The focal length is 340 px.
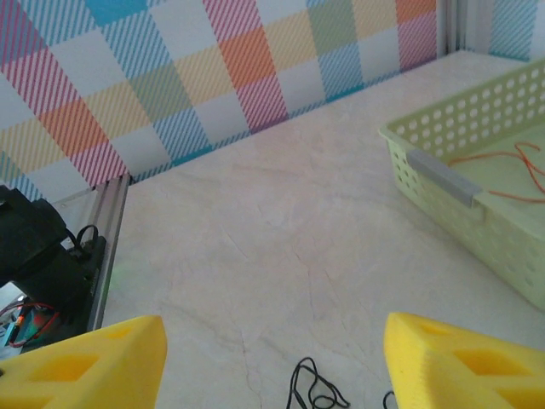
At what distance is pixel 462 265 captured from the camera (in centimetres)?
28.8

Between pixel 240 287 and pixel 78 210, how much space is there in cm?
42.4

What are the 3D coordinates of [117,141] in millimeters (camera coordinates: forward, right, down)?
(642, -290, -125)

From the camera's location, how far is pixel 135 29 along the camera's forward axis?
553 millimetres

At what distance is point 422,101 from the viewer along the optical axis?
0.536 meters

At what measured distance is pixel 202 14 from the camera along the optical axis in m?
0.566

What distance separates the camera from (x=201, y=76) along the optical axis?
61.8 centimetres

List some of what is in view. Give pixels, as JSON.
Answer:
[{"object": "orange cable", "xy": [500, 155]}]

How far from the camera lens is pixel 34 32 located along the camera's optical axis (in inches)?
20.55

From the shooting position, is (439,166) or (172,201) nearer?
(439,166)

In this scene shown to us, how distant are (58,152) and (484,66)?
784mm

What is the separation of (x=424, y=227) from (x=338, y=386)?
17.7 centimetres

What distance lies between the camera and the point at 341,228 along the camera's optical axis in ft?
1.210

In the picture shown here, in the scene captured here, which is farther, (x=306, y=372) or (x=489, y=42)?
(x=489, y=42)

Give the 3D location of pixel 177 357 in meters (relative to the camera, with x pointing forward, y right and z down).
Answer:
(0.303, -0.083, 0.138)

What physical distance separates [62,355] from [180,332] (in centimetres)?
27.2

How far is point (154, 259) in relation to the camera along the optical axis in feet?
1.403

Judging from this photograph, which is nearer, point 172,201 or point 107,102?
point 172,201
